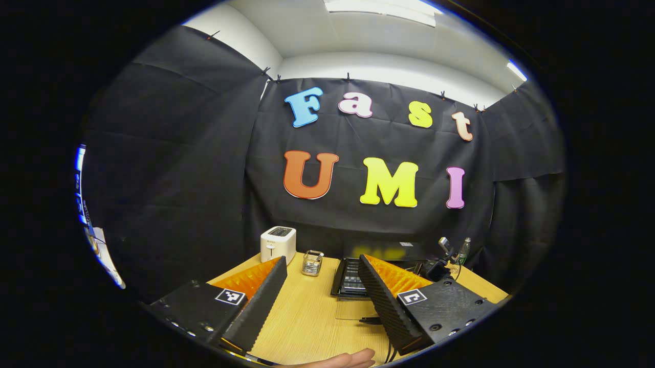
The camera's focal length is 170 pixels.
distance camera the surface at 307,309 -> 335 mm
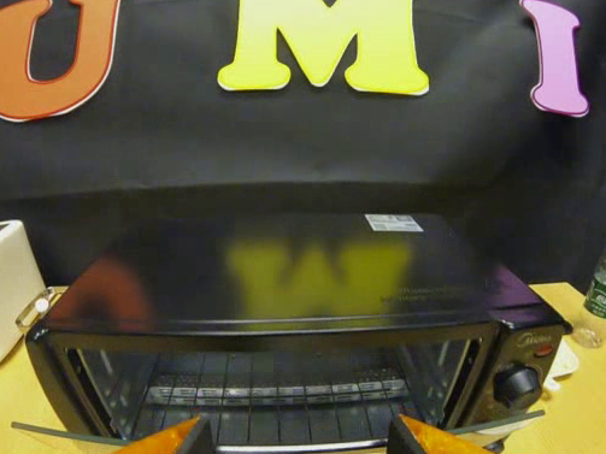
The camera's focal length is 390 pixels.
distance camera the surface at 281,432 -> 250 mm
